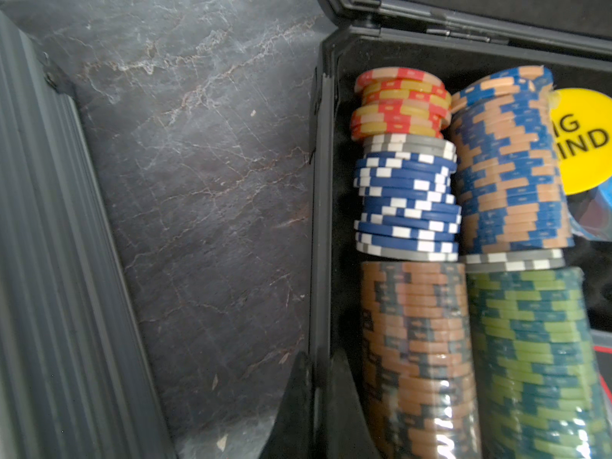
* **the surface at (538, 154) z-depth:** 0.094 meters.
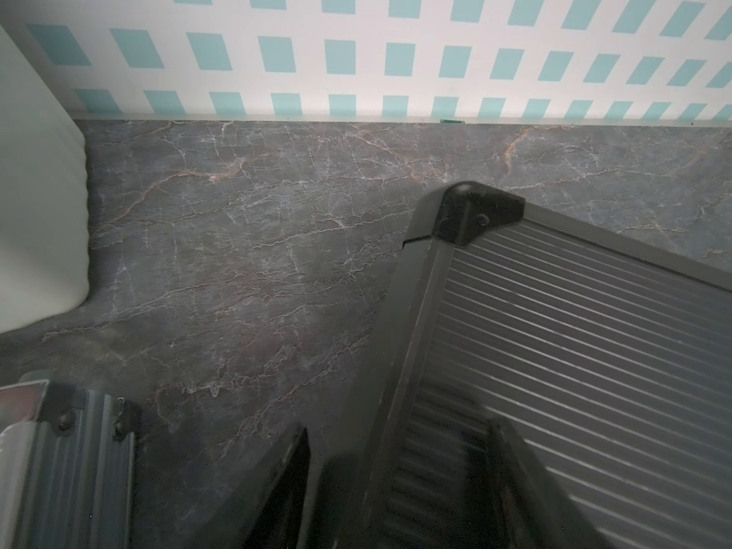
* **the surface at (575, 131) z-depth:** 0.332 meters.
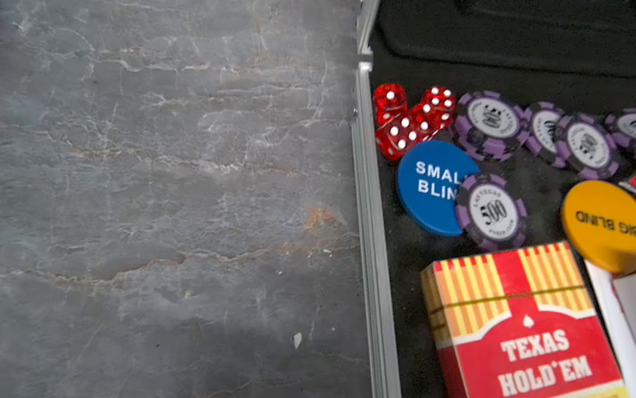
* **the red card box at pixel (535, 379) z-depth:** 0.133 meters.
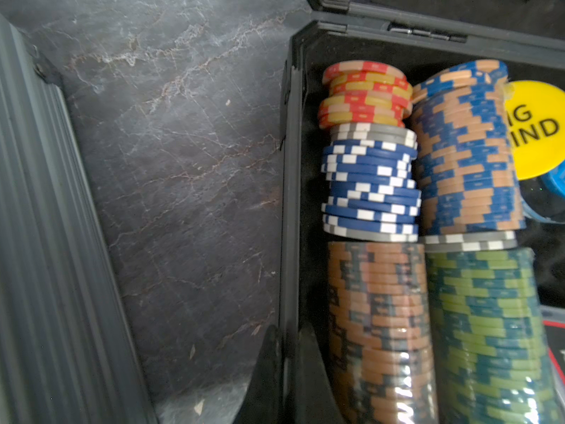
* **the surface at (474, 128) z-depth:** 0.097 meters.
